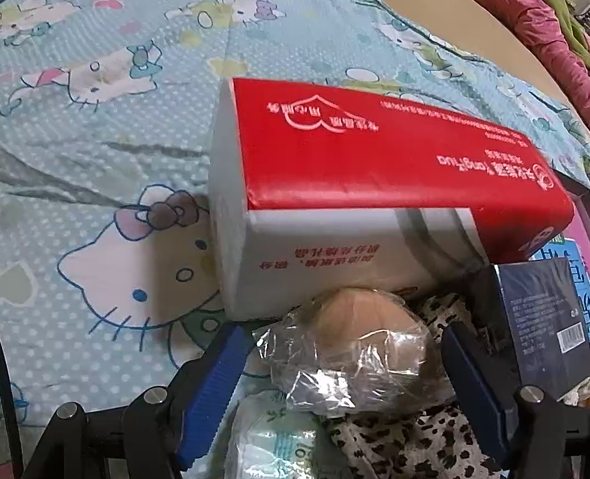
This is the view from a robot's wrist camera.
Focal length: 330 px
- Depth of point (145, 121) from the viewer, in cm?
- 18.1 cm
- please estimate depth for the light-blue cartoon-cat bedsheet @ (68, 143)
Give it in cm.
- 15.5 cm
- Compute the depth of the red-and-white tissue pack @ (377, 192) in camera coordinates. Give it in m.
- 0.098 m
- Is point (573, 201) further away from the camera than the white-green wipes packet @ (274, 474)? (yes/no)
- yes
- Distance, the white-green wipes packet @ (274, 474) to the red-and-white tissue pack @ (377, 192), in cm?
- 10.6 cm
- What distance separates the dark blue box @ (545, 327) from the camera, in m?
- 0.120 m
